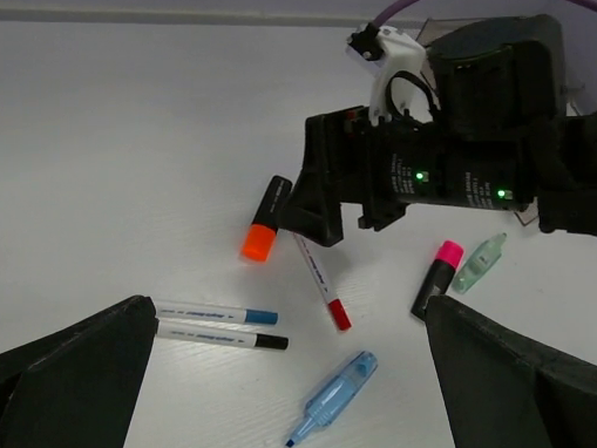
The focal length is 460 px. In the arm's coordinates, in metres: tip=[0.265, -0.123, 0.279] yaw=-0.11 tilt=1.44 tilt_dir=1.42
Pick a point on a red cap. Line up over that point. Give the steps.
Red cap: at (450, 252)
Where the gripper would land: (206, 438)
Gap right in the image ≈ 0.249 m
Gap up in the image ≈ 0.204 m
Image right, in the arm's axes = (cos(yaw), sin(yaw)) = (cos(-0.11), sin(-0.11)) = (0.994, -0.110)
Image up, in the arm's axes = (-sin(yaw), cos(yaw)) = (0.110, 0.994)
Move = gap right × image right + gap up × image up = 0.249 × (0.994, -0.110) + 0.204 × (0.110, 0.994) = (0.270, 0.175) m
New position = tip + move = (0.265, -0.123) + (0.270, 0.175) = (0.535, 0.052) m
Length of the move = √(0.270² + 0.175²) = 0.322 m
Lined up before the move (within 0.02 m)? 0.322 ≥ 0.02, so no
